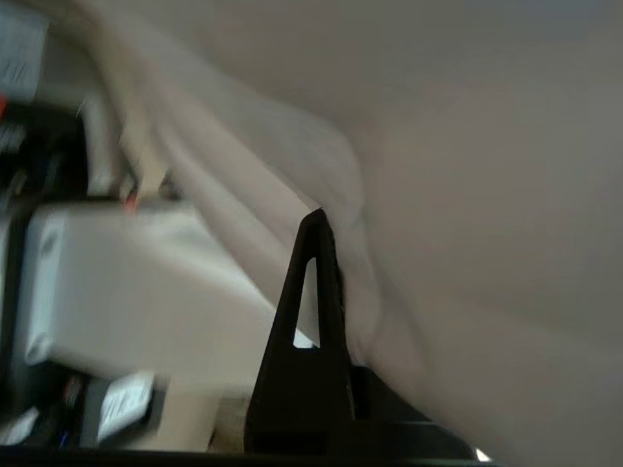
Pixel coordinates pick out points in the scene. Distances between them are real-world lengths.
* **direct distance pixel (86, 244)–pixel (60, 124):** 34.0 centimetres
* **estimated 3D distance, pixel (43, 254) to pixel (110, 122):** 39.9 centimetres
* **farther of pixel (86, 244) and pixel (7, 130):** Pixel (7, 130)
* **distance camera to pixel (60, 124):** 60.0 centimetres
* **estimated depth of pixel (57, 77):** 57.2 centimetres
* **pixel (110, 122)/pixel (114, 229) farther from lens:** Pixel (110, 122)
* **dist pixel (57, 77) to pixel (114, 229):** 35.7 centimetres
